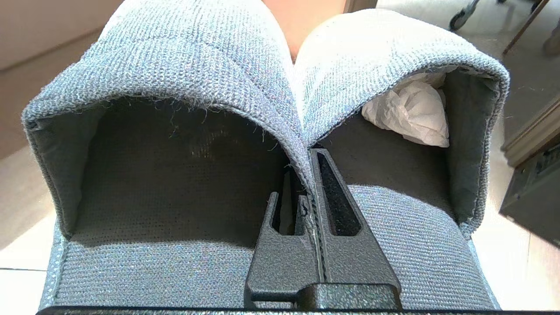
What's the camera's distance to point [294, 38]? 113.9 centimetres
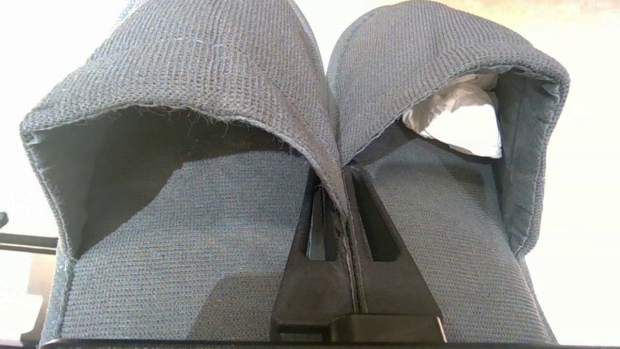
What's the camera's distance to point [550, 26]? 54.9 centimetres
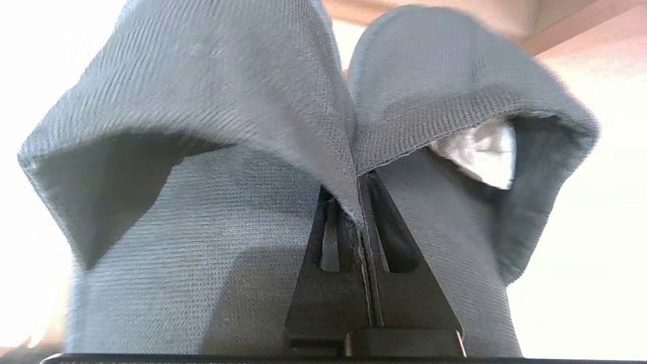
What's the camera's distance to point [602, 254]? 48.0 centimetres
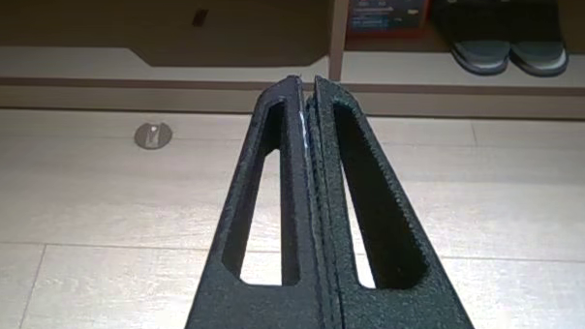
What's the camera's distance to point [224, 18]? 102.3 centimetres
